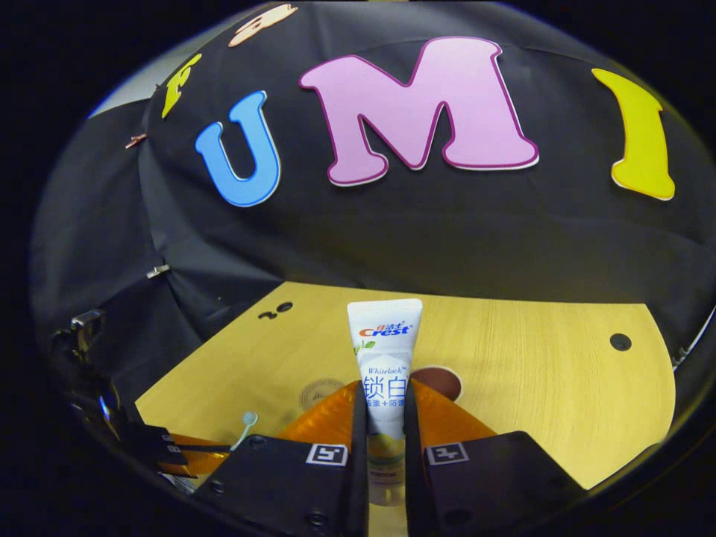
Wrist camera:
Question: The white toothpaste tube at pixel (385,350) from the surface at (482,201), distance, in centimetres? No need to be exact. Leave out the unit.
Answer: 34

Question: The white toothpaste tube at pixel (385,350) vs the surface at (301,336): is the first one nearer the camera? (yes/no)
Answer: yes

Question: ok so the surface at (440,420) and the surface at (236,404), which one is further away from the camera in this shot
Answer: surface at (236,404)

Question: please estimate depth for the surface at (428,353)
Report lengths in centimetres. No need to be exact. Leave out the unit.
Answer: 39

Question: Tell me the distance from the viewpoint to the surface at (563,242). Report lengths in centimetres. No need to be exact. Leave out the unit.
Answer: 31

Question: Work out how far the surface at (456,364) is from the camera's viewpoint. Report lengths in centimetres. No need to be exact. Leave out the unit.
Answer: 35

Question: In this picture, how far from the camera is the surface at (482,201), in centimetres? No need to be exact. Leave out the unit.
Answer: 34

